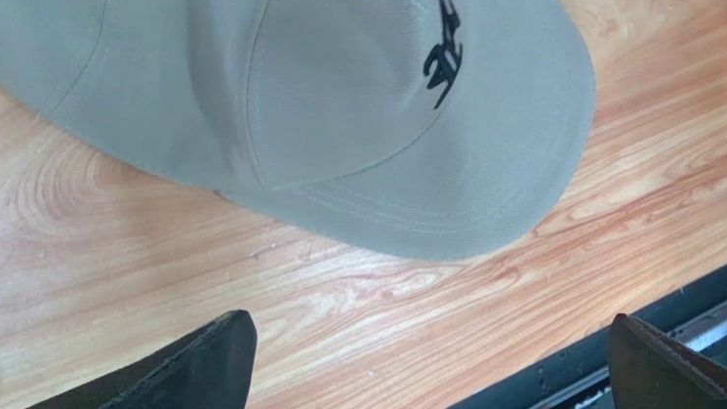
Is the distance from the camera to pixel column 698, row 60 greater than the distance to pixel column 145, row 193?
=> yep
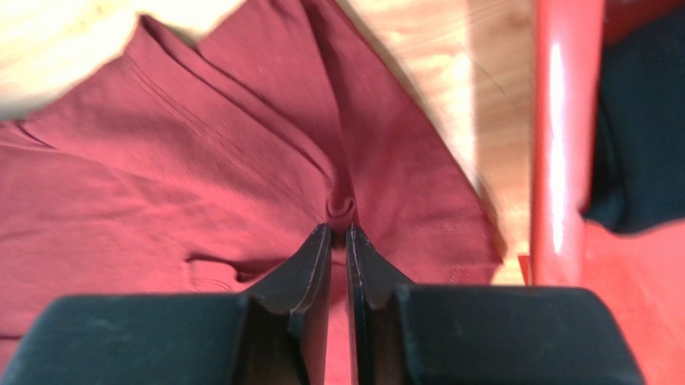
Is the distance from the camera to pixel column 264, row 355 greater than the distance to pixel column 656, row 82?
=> nope
